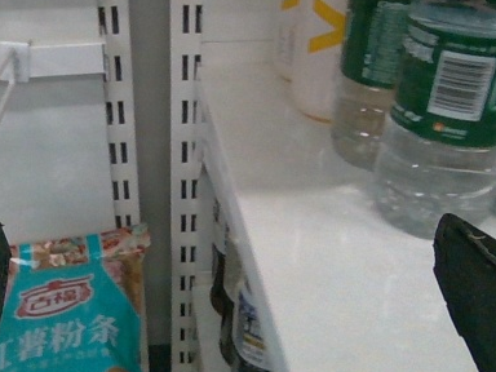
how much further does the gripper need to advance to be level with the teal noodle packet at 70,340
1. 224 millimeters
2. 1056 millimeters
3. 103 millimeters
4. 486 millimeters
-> 1. 224 millimeters
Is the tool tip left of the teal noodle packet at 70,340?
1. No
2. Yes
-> 1. No
